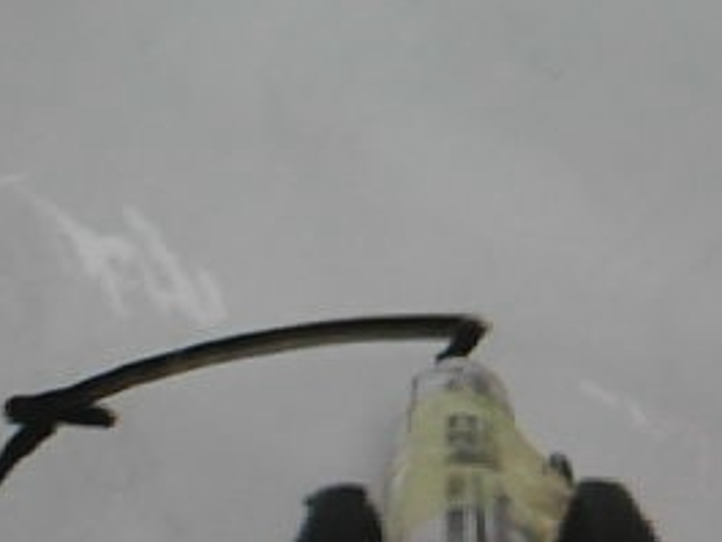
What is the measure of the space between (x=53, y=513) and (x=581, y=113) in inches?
4.43

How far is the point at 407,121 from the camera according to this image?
0.214m

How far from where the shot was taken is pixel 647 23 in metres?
0.199

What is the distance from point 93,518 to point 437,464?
0.392 ft

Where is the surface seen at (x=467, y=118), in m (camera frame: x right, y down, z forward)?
(0.017, -0.024, 0.209)

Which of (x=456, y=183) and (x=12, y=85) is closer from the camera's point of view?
(x=456, y=183)

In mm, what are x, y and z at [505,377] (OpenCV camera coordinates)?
(22, 16, 205)

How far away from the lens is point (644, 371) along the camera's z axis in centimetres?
19.6

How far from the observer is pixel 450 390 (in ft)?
0.666

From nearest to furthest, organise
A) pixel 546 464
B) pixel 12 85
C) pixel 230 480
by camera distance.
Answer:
pixel 546 464
pixel 230 480
pixel 12 85

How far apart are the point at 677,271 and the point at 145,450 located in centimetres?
9.4

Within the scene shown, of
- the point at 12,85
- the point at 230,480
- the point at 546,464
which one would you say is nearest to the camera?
the point at 546,464

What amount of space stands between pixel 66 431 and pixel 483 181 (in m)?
0.085

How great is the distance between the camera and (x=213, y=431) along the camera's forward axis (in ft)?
0.734

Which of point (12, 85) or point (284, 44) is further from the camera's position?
point (12, 85)

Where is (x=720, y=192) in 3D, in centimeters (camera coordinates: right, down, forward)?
(5.3, -1.2, 19.3)

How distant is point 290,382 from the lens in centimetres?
21.9

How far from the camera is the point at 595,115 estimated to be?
0.660 feet

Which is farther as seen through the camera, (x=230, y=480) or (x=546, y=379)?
(x=230, y=480)

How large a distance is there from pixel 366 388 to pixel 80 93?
0.243 ft

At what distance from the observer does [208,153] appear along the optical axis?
8.95 inches

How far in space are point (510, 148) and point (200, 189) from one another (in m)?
0.055

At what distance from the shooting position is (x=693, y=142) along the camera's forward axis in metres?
0.195
